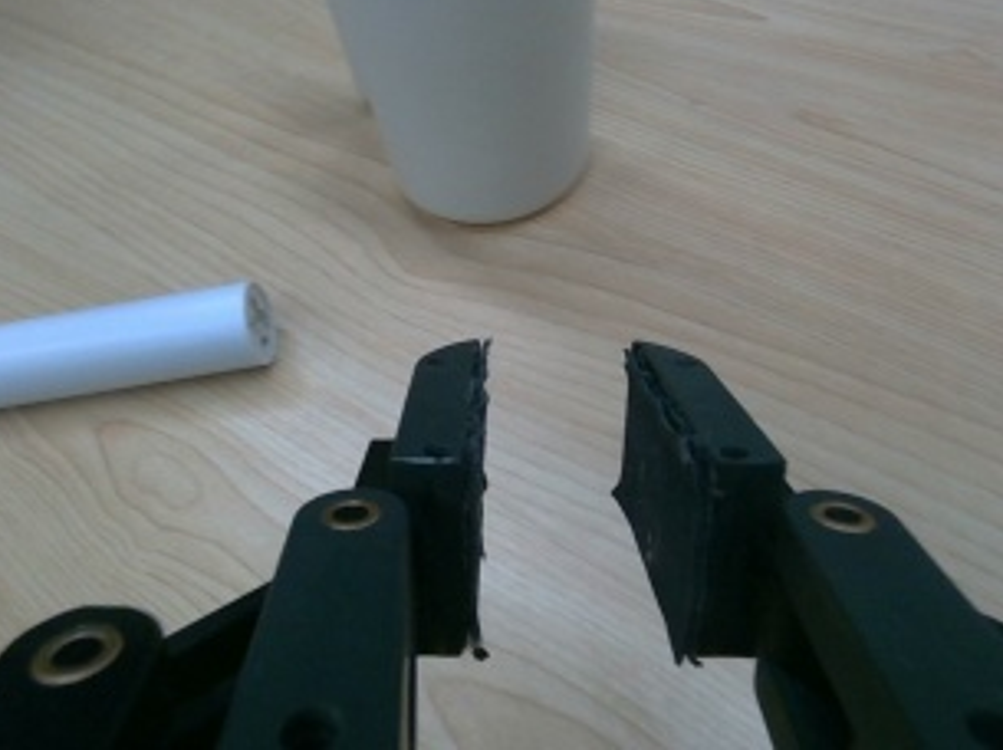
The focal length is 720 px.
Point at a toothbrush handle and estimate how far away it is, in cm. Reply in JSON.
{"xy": [47, 356], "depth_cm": 20.2}
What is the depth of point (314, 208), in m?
0.253
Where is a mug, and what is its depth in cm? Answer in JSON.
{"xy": [471, 74], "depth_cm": 19.1}
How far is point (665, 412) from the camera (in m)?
0.088
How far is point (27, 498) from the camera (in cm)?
19.7
